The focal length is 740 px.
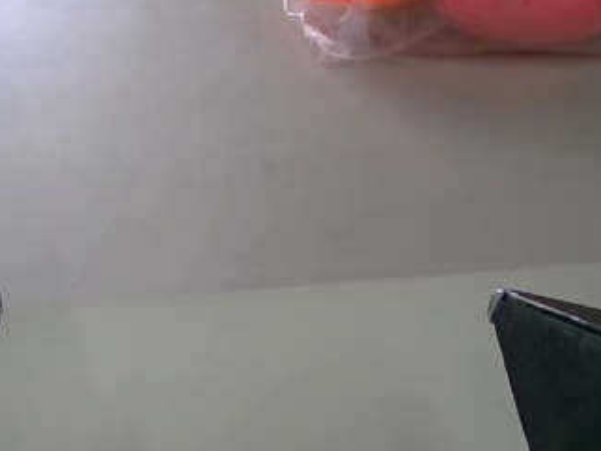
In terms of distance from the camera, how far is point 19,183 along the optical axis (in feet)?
0.90

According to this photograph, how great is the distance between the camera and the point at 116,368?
0.687ft

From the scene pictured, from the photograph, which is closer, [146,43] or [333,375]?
[333,375]

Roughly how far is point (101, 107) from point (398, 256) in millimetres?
148

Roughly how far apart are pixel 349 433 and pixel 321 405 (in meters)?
0.01

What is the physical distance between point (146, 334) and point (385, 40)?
21.2 centimetres

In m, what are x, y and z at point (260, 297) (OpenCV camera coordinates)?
(-0.013, 0.023, 0.239)

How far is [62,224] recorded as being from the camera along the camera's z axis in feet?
0.85

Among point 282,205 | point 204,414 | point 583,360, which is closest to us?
point 583,360

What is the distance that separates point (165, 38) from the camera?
37.4cm

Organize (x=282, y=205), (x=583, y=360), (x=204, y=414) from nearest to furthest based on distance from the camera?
1. (x=583, y=360)
2. (x=204, y=414)
3. (x=282, y=205)

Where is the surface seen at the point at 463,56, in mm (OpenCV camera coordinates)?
(78, -82, 381)

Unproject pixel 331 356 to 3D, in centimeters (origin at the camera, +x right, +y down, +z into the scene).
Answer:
(0.9, 3.9, 22.2)

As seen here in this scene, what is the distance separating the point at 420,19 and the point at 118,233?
0.19 metres

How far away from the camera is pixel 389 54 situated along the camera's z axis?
377mm

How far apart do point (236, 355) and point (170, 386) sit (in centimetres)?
2.3

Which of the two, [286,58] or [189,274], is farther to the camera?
[286,58]

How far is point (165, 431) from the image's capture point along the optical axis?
7.62 inches

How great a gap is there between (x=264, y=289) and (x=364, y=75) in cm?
15.5

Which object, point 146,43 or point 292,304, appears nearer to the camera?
point 292,304

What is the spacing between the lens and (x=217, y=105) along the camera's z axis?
331 millimetres

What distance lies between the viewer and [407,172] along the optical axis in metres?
0.30

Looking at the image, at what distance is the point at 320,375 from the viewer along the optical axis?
0.706 feet
